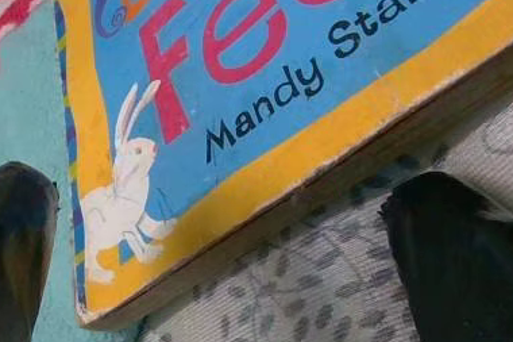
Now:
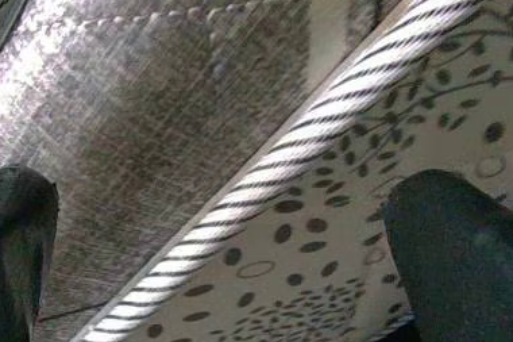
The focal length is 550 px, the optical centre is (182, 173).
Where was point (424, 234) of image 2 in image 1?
on the gripper
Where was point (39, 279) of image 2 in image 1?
on the gripper
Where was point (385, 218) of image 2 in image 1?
on the gripper
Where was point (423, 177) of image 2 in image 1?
on the gripper
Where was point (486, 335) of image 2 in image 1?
on the gripper
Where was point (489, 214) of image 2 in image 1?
on the gripper
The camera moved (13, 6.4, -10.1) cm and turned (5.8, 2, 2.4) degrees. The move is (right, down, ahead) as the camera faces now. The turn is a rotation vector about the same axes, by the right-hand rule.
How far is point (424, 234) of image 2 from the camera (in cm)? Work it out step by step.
In image 1: it moves with the camera, so can't triangulate
Estimated depth ≈ 8.8 cm
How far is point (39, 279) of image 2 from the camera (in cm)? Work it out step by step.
In image 1: it moves with the camera, so can't triangulate
Estimated depth ≈ 9.3 cm
